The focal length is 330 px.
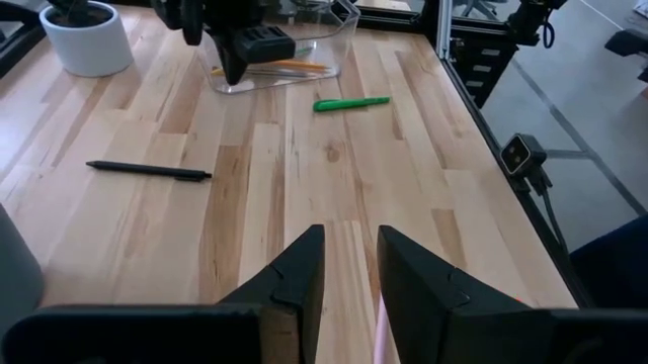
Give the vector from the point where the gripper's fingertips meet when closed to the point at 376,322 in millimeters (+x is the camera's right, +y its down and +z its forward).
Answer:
(38, 115, 208)

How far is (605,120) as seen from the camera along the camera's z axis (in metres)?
2.354

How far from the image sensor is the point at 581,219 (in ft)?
5.588

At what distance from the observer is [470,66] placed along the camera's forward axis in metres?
0.825

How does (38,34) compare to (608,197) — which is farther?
(608,197)

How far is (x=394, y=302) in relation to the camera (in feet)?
0.290

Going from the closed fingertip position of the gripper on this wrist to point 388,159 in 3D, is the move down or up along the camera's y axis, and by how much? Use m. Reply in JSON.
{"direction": "up", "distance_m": 0.055}

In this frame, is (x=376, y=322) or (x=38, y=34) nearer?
(x=376, y=322)

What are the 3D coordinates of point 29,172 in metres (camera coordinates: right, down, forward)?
(-0.342, -0.014, 0.374)

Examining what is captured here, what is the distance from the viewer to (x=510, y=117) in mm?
2238

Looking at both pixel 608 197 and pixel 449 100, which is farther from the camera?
pixel 608 197

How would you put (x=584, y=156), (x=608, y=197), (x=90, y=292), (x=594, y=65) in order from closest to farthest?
(x=90, y=292) → (x=608, y=197) → (x=584, y=156) → (x=594, y=65)

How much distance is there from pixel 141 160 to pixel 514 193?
0.500m

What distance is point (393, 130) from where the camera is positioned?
0.509 meters

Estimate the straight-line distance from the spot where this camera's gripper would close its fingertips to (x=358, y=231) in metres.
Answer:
0.277

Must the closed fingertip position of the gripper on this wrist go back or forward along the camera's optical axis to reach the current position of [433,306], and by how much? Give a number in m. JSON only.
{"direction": "back", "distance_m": 0.044}

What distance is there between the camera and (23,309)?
0.880 feet

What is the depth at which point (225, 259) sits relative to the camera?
1.111 feet

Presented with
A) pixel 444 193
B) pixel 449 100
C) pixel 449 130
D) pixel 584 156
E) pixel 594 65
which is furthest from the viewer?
pixel 594 65

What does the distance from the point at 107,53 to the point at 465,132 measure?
0.568 metres

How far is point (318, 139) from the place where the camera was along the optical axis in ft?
1.558

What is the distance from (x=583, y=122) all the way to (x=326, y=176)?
2.664 m

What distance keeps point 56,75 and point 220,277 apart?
0.431 meters

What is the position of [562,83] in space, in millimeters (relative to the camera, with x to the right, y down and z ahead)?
(1923, -823, 2640)

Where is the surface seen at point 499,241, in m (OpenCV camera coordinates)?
(0.212, 0.069, 0.399)

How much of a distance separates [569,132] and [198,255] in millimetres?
2623
